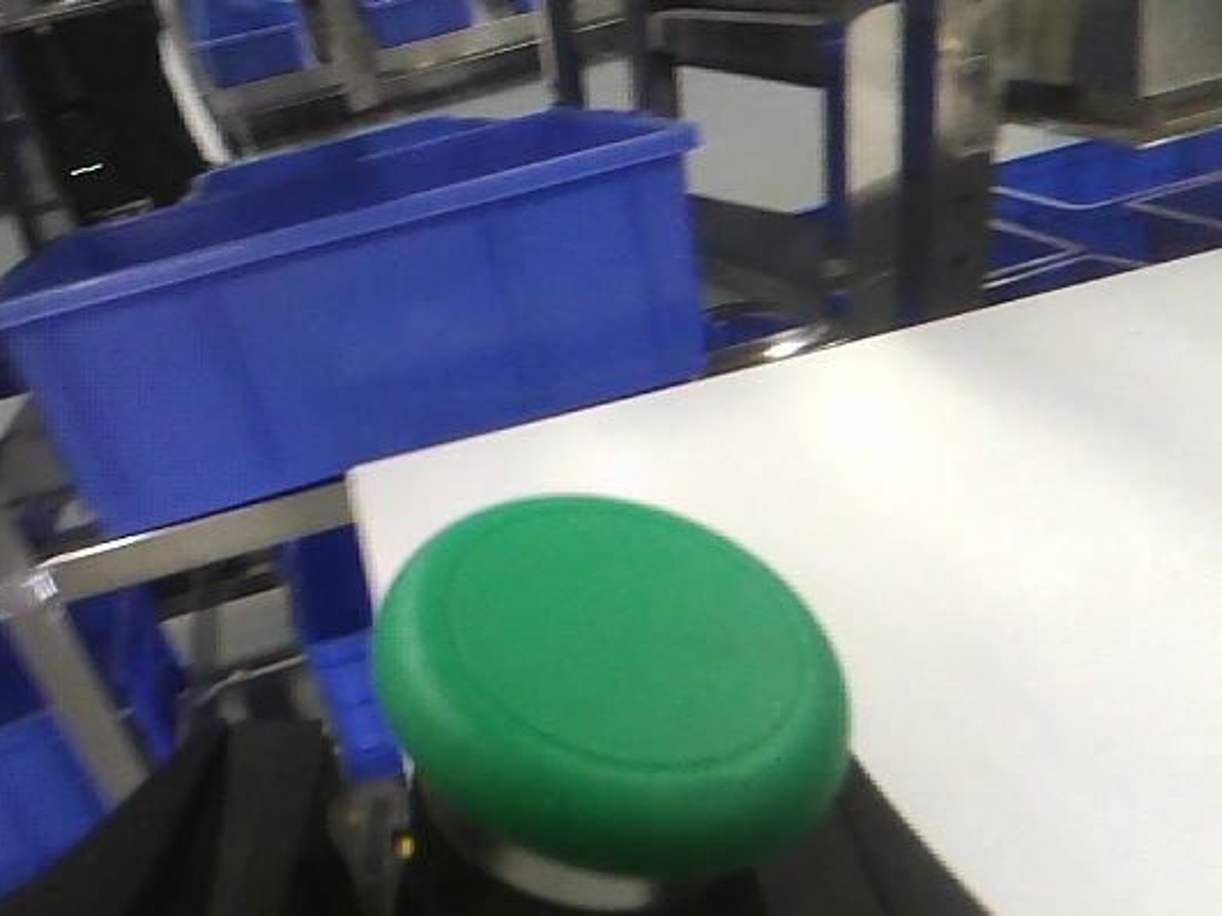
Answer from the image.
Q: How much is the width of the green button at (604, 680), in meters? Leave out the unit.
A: 0.037
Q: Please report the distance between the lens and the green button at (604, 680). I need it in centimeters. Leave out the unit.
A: 8.7
